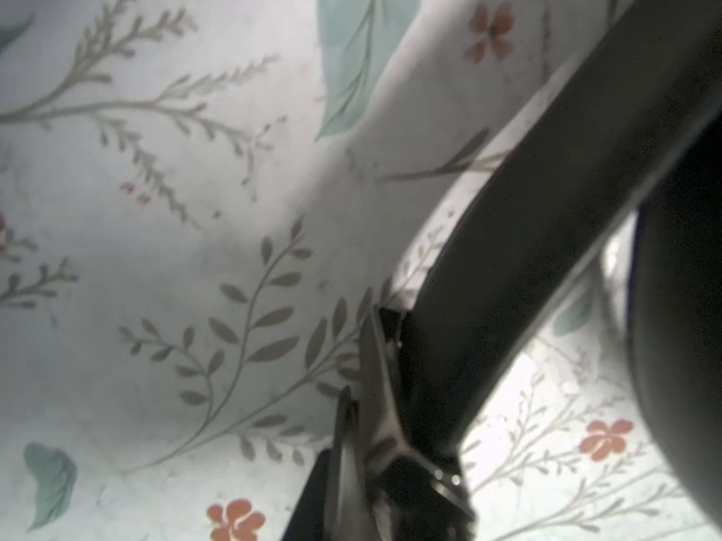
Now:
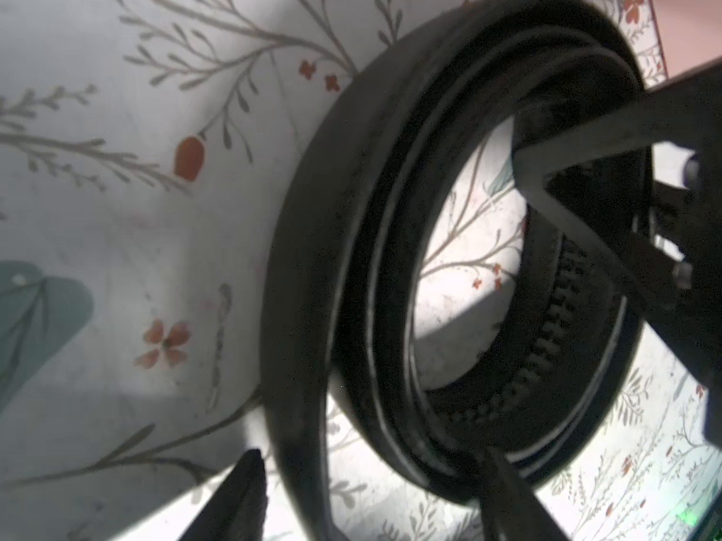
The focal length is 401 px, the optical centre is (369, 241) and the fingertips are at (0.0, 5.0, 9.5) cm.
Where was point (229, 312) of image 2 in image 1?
out of view
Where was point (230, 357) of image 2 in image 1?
[559, 47]
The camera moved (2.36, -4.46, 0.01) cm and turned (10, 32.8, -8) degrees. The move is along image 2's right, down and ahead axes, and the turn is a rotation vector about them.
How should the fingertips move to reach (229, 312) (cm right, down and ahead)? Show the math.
Same point in image 1: out of view, so can't triangulate
Estimated depth ≈ 9.3 cm
Right of the camera ≈ -3.3 cm
Down from the camera ≈ 1.5 cm
From the fingertips = (right, down, depth) − fingertips = (-3.3, 1.5, 9.3) − (0.0, 5.0, 9.5) = (-3.3, -3.5, -0.2) cm
If I closed now, would that point be between the fingertips? no
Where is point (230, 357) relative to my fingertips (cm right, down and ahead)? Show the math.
Same point in image 1: (559, 47)
Lens distortion: small, but non-square pixels can throw off triangulation
Estimated depth ≈ 9.5 cm
Right of the camera ≈ -3.3 cm
Down from the camera ≈ 2.6 cm
From the fingertips = (right, down, depth) − fingertips = (-3.3, 2.6, 9.5) − (0.0, 5.0, 9.5) = (-3.3, -2.4, 0.0) cm
If I closed now, would that point be between the fingertips? no
